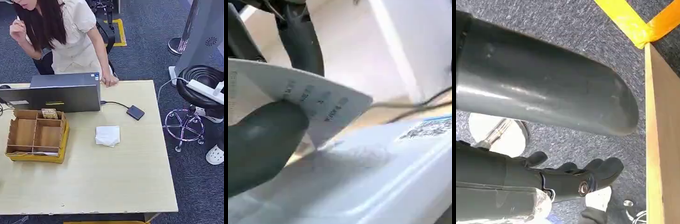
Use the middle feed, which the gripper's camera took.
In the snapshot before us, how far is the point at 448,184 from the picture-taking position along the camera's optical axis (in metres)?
0.08

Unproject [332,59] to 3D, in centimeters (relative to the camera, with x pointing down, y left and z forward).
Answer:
(-11.4, 1.8, 59.2)

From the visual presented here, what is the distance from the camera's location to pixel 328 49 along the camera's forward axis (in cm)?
59.0

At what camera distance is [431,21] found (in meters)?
0.37

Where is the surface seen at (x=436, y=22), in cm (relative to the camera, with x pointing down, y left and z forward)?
(-11.8, -12.3, 37.8)

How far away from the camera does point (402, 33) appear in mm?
318

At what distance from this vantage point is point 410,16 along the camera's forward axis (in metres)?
0.34

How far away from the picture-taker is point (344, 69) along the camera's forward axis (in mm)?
579

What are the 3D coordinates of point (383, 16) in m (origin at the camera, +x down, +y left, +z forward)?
(-0.106, -0.046, 0.311)

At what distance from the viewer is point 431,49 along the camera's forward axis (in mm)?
350

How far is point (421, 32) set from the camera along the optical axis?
1.138 ft

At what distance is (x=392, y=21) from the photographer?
0.31 meters
